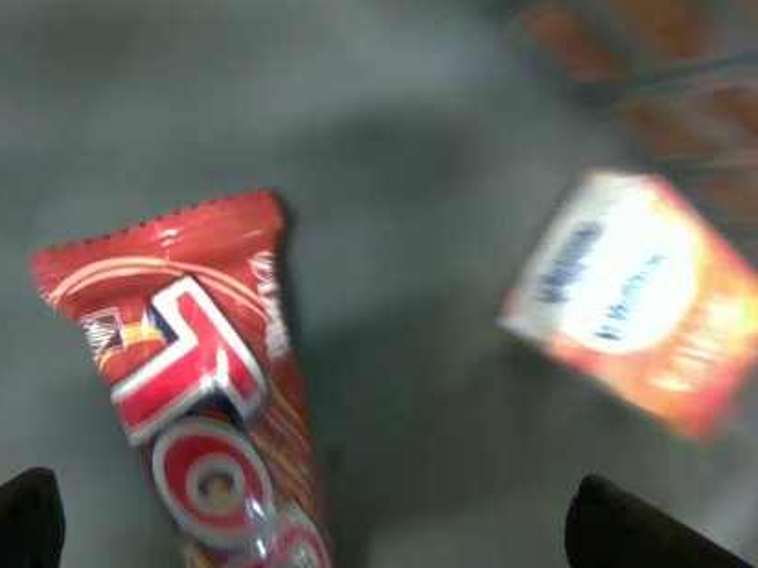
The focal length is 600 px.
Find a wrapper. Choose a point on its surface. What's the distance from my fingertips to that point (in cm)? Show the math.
Where the fingertips would meet: pixel (315, 507), depth ~ 9.5 cm
Wrapper: pixel (641, 302), depth ~ 16.0 cm
Ahead = object depth - fingertip depth = 16.0 - 9.5 = 6.5 cm
Right of the fingertips ~ 8.7 cm
Down from the fingertips ~ -3.2 cm
Straight-line distance = sqrt(ahead**2 + right**2 + down**2) = sqrt(6.5**2 + 8.7**2 + (-3.2)**2) = 11.3 cm
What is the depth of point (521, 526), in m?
0.203
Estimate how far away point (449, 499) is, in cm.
18.9
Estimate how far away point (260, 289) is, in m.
0.140
